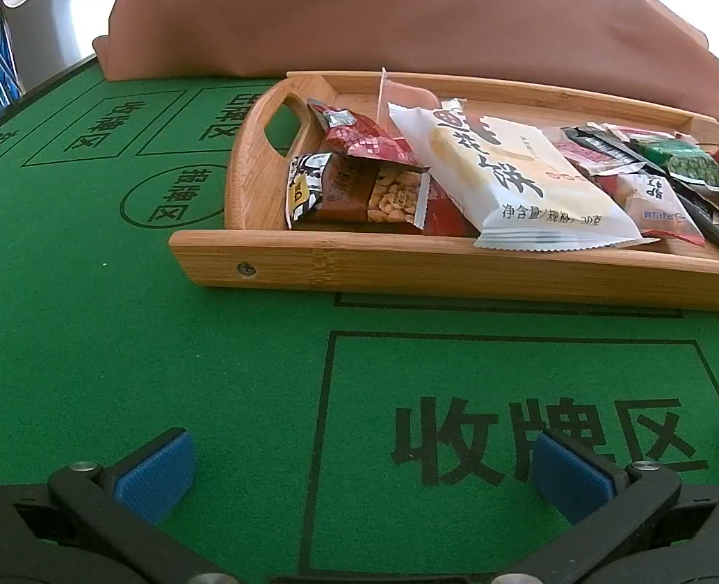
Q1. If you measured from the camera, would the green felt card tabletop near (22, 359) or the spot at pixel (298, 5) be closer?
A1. green felt card tabletop near (22, 359)

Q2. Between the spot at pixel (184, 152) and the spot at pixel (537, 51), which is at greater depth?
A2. spot at pixel (537, 51)

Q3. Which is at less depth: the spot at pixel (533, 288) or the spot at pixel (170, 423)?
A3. spot at pixel (170, 423)

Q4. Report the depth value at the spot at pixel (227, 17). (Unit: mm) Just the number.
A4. 447

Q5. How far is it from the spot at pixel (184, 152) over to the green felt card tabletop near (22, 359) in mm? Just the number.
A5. 199

